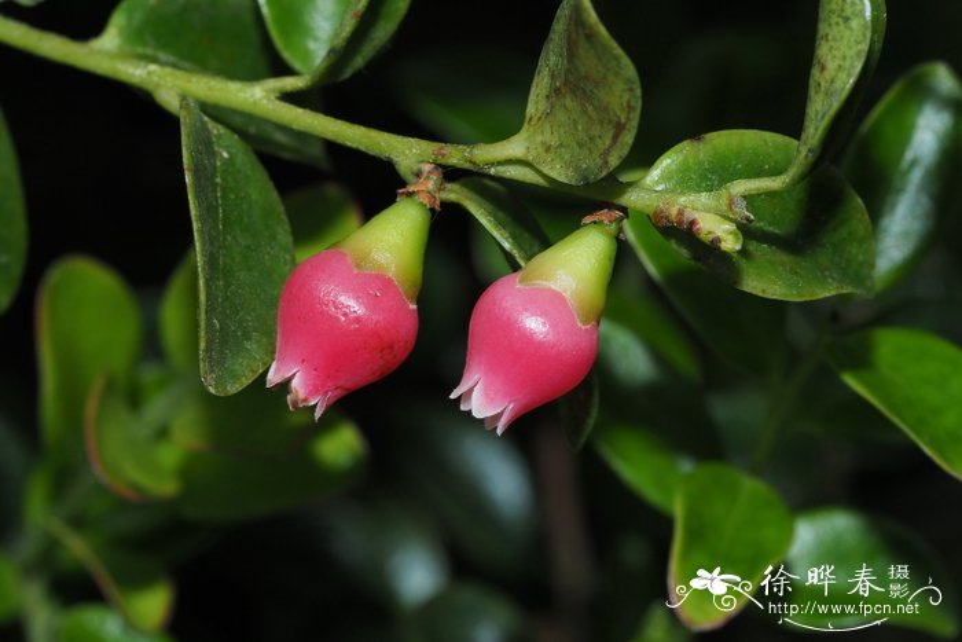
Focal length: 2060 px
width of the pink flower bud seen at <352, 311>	0.7 centimeters
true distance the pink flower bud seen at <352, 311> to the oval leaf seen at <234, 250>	1.0 centimeters
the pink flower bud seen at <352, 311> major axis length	1.2 centimeters
